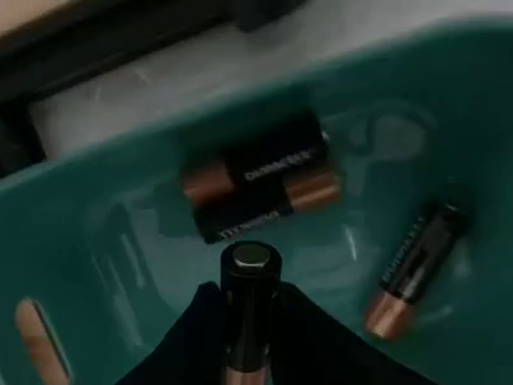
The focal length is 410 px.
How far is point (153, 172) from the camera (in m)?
0.15
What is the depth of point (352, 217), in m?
0.14
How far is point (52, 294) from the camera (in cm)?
13.9
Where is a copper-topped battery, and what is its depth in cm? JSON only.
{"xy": [287, 150], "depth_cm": 13.0}
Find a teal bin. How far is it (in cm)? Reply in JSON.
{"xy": [474, 97], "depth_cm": 10.9}
